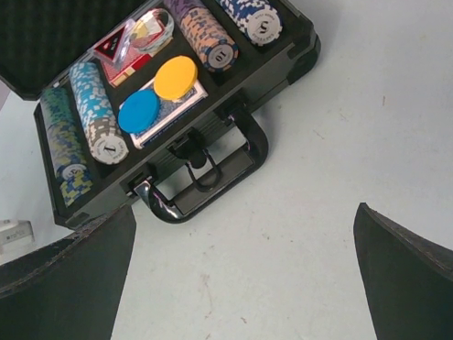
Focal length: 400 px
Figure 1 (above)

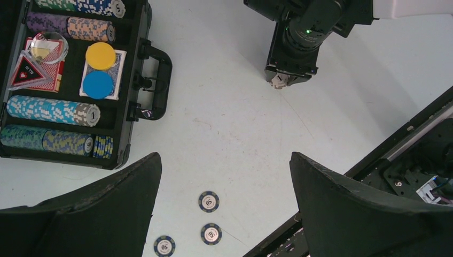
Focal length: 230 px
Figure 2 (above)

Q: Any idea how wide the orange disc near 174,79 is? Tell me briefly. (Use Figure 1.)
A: Roughly 52 mm.
